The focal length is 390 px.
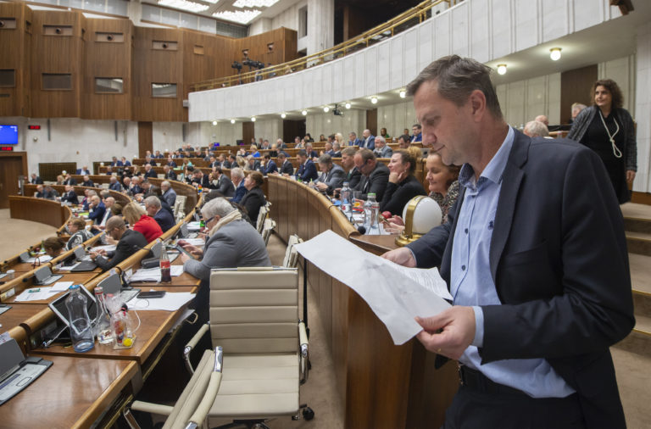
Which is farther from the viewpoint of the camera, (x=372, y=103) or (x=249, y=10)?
(x=249, y=10)

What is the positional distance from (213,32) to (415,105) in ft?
93.7

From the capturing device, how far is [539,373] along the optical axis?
935 millimetres

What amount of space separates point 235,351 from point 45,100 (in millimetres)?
23356

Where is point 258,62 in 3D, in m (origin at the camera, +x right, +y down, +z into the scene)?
(-3.59, -8.20, 21.09)

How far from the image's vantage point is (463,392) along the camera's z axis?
1.11 metres

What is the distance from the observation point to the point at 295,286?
2.50 m

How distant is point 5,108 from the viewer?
62.6ft

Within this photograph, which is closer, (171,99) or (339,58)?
(339,58)

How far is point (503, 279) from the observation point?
2.99 ft

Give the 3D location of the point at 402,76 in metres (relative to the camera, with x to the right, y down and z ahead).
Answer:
(2.35, -4.21, 11.97)

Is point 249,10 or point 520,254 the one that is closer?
point 520,254

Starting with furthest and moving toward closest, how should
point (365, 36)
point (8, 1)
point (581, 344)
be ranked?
point (8, 1)
point (365, 36)
point (581, 344)

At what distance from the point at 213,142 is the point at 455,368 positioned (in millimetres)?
23187

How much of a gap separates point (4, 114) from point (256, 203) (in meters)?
19.8

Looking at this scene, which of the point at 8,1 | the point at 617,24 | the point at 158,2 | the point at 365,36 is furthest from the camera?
the point at 158,2

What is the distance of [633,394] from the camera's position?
2.46 metres

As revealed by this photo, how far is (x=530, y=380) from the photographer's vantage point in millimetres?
941

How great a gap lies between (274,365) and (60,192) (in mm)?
17149

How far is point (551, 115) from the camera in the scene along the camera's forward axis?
10570mm

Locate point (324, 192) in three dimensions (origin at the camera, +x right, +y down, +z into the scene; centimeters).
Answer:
(-2, -36, 661)

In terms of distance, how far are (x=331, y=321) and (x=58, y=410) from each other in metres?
2.04

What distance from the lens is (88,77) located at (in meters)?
20.9
